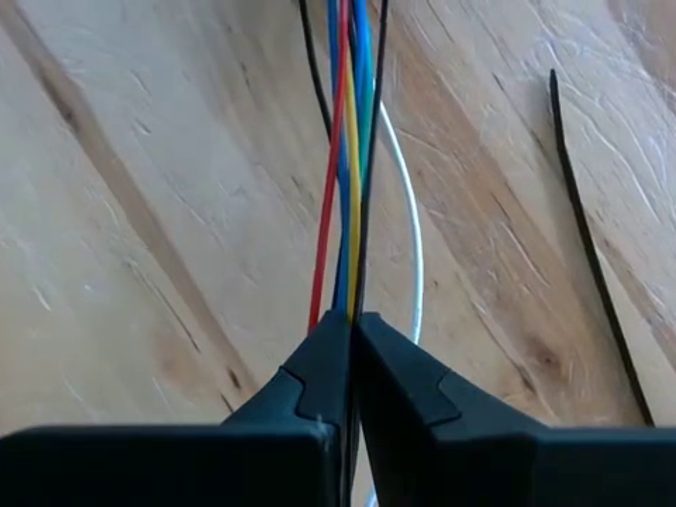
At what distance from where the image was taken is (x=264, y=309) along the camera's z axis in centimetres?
16.0

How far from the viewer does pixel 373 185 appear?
0.159m

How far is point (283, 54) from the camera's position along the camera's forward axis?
0.506ft

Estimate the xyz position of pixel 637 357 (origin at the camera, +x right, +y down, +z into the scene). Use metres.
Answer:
(0.106, 0.037, 0.168)

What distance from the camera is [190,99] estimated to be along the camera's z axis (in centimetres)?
15.4

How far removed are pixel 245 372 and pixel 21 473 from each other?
131 millimetres

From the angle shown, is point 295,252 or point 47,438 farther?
point 295,252

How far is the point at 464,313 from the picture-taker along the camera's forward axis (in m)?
0.164

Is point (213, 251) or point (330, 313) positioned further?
point (213, 251)

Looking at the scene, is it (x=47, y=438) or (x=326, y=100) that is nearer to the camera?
(x=47, y=438)

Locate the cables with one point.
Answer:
(345, 183)

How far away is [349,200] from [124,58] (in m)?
0.100

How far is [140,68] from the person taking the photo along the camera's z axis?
0.152m

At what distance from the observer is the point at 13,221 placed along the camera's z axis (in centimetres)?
15.4

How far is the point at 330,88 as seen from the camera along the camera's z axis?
15.6 centimetres

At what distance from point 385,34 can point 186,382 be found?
0.139 m

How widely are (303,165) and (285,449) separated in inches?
5.19

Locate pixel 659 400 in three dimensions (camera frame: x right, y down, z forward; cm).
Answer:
(11.5, 5.3, 17.0)
